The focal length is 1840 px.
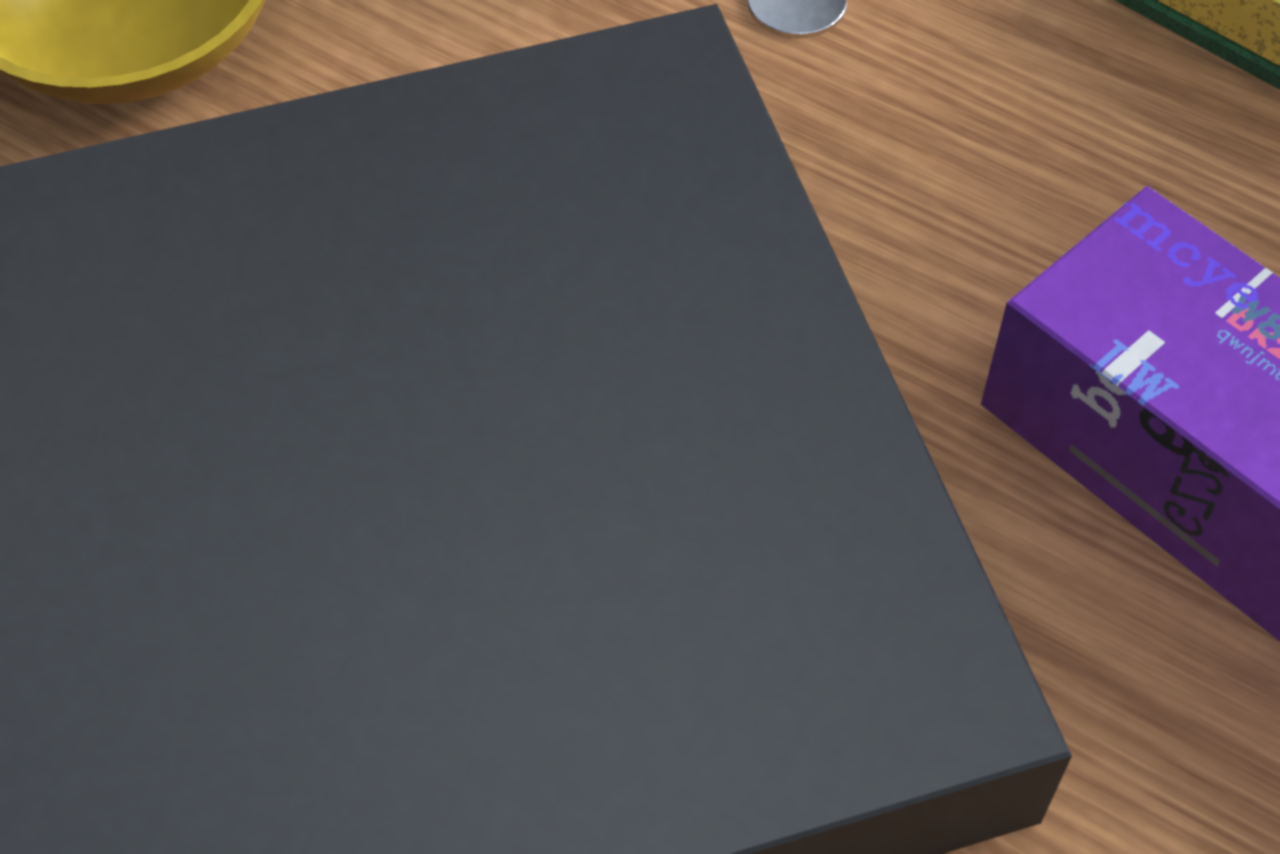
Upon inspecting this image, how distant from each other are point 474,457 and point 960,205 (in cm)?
14.6

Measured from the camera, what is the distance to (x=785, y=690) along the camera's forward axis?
33.2 cm

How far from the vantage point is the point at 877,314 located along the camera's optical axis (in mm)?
421

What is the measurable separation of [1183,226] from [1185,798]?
118 millimetres

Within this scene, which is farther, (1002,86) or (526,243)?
(1002,86)

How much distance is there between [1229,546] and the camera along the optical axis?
36.6 centimetres

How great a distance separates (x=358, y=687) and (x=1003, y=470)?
149 millimetres

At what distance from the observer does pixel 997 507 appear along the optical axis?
1.286 ft

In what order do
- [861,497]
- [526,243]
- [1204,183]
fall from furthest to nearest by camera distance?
[1204,183] > [526,243] > [861,497]

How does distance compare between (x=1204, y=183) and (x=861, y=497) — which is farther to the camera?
(x=1204, y=183)

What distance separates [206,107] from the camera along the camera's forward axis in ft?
1.50

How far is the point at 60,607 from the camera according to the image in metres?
0.34

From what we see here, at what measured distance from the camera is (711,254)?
1.272ft

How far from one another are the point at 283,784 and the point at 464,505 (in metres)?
0.06

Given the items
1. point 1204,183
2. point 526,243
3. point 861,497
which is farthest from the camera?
point 1204,183

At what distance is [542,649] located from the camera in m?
0.34

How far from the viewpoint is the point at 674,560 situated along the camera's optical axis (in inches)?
13.66

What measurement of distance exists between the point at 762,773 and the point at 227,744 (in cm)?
9.5

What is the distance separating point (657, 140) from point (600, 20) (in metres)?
0.08

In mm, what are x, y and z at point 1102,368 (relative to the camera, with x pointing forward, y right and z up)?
(364, 92, 12)

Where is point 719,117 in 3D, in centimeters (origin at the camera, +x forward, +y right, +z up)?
(40.9, 1.8, 6.9)

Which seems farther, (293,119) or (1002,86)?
(1002,86)

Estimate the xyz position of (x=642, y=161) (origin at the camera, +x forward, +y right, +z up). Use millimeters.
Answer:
(402, 1, 58)
